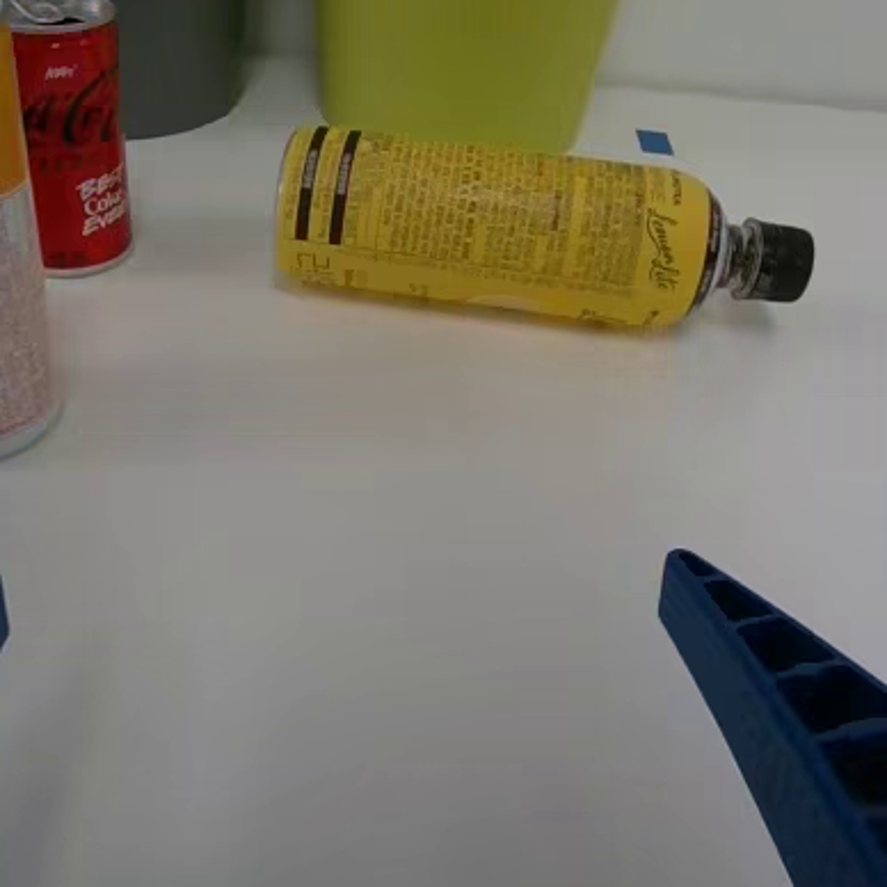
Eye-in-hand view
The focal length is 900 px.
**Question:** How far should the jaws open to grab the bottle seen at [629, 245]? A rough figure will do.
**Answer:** 59 mm

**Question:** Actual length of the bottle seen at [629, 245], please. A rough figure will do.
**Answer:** 206 mm

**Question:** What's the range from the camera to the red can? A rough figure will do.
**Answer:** 333 mm

